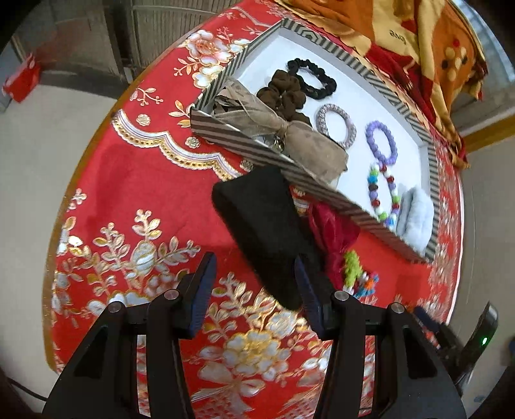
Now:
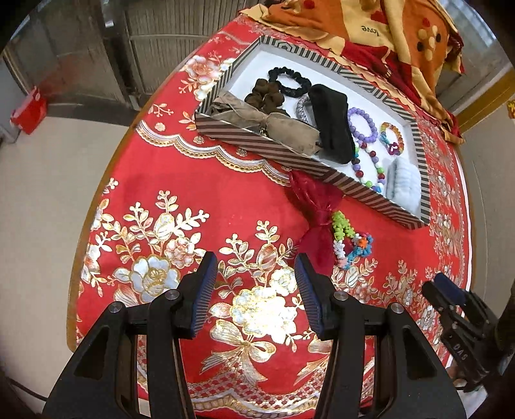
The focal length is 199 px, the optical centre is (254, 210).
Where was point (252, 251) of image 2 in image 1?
[249, 293]
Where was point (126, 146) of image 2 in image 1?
[99, 144]
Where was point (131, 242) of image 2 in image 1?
[105, 272]
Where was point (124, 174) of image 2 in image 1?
[94, 183]
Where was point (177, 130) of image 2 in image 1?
[166, 125]
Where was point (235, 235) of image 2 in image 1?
[231, 274]
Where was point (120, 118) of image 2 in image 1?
[112, 90]
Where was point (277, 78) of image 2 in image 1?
[298, 72]
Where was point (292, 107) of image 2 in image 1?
[314, 112]
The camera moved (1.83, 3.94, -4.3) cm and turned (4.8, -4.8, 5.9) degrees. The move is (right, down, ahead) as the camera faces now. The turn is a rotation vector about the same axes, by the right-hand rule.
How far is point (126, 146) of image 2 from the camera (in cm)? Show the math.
In image 1: (99, 144)
Lens distortion: too large to triangulate
Estimated depth ≈ 17.4 cm
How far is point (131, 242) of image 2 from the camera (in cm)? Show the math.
In image 1: (105, 272)
Lens distortion: too large to triangulate
Estimated depth ≈ 16.5 cm
